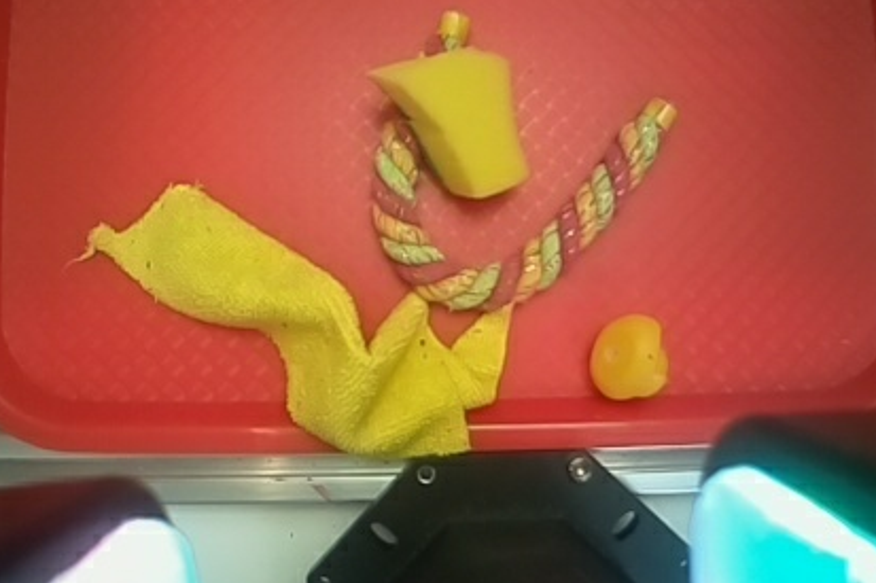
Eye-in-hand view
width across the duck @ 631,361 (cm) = 3.0
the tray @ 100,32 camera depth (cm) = 28.8
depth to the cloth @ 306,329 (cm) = 25.9
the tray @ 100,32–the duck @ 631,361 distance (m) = 0.257
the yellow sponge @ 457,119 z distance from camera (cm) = 25.0
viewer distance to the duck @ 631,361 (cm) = 27.3
